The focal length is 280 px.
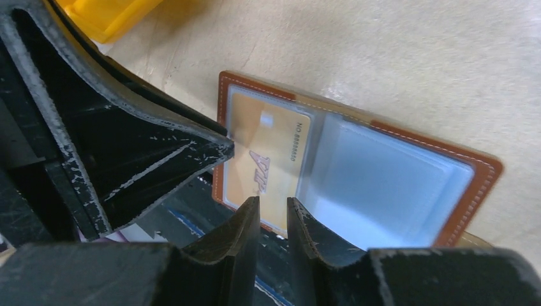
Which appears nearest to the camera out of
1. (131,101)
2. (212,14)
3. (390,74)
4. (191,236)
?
(131,101)

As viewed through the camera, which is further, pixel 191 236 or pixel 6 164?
pixel 191 236

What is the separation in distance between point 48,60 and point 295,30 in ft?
0.35

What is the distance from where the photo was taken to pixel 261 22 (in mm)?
154

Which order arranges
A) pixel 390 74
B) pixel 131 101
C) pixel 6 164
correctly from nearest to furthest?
1. pixel 6 164
2. pixel 131 101
3. pixel 390 74

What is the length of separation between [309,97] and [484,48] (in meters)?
0.08

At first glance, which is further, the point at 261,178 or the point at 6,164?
the point at 261,178

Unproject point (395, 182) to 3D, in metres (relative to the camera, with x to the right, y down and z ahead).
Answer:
(0.059, 0.012, 0.136)

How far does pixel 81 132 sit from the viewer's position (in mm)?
103

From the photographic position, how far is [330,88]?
147 mm

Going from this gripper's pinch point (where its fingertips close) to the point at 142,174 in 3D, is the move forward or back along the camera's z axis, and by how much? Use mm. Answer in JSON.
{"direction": "back", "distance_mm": 19}

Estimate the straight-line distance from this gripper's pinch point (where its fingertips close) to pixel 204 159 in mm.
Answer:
47

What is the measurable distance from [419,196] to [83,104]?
0.15m

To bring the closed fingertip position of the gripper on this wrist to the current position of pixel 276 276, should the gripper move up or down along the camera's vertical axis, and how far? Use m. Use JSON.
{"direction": "down", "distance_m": 0.072}

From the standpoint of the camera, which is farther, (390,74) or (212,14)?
(212,14)

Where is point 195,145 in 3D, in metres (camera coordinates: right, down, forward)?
(-0.043, -0.006, 0.148)

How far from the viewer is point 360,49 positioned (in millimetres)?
132

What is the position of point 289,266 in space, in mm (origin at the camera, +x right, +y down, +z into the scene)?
(11, 85, 214)

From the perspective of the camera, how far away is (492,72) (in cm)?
10.8

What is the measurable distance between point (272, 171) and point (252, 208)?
6.5cm

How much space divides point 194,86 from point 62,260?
0.18 meters

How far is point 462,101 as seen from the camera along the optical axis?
0.12 metres

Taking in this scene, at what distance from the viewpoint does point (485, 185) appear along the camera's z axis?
0.391 ft

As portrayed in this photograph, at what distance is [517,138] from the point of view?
11.2 cm

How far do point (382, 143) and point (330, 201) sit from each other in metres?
0.04

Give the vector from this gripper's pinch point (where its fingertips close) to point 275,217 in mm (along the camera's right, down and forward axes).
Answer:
(2, 16, 46)

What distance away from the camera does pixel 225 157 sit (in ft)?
0.56
